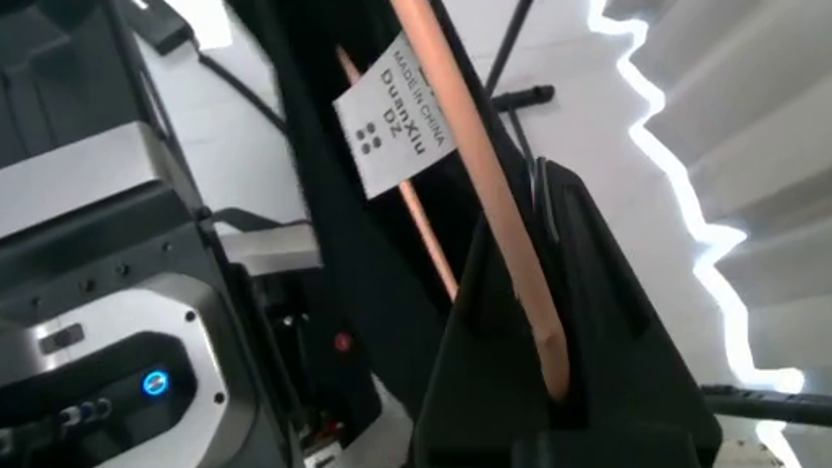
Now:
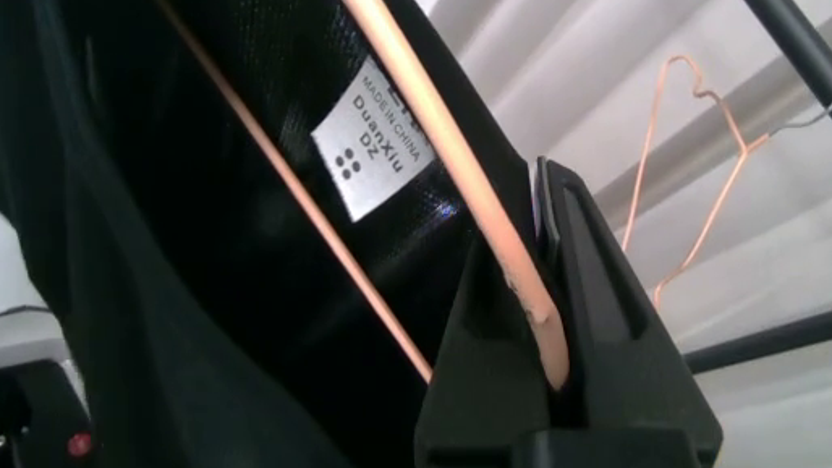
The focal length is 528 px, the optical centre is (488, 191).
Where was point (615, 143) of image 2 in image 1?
out of view
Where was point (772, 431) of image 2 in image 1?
out of view
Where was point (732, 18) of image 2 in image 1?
out of view
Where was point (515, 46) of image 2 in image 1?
out of view
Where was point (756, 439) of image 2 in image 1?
out of view
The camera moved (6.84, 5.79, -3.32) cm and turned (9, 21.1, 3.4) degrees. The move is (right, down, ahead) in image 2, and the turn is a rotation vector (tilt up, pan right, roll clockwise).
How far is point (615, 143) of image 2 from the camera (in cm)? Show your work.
Same point in image 1: out of view, so can't triangulate
Estimated depth ≈ 104.5 cm
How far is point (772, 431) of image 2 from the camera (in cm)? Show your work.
Same point in image 1: out of view, so can't triangulate
Estimated depth ≈ 91.4 cm
